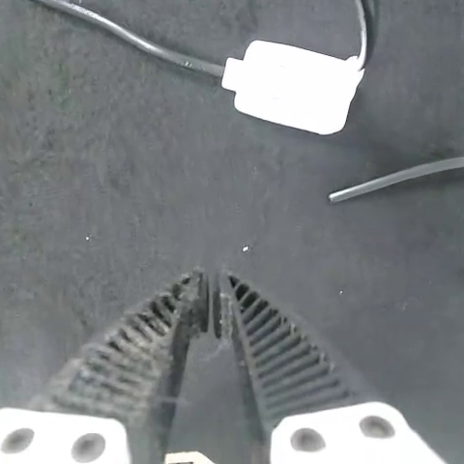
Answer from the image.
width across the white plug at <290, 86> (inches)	1.3
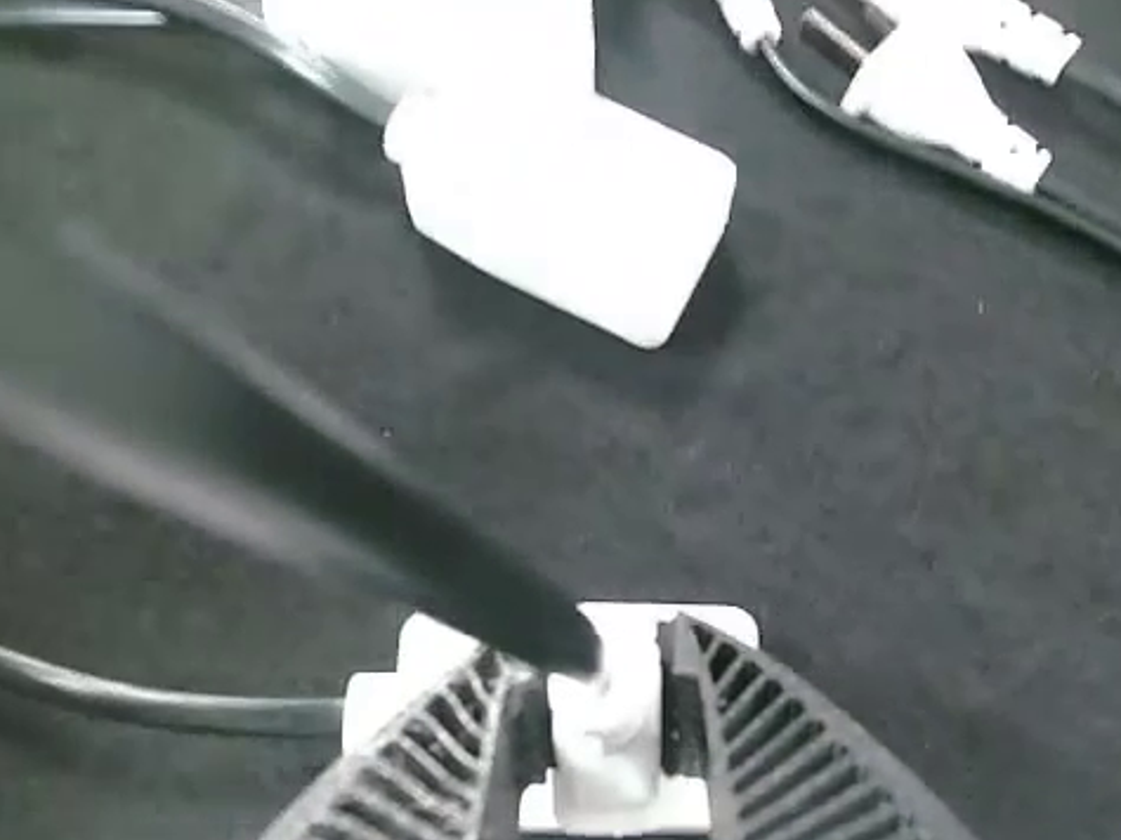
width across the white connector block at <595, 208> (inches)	1.3
